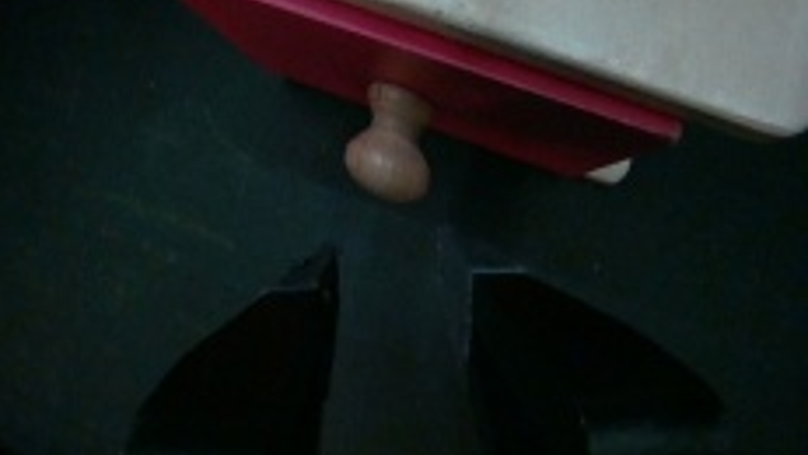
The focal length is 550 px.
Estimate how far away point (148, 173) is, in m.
0.22
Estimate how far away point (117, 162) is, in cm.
22.3
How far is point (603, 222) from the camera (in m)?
0.20
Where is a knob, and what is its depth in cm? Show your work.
Position in the image: (386, 148)
Edge pixels: (348, 143), (417, 143)
Apparent span = 417 − 348 = 69 px
Actual span ≈ 1.9 cm
Depth = focal length × actual span / apparent span = 550 × 1.9 / 69 = 15.1 cm
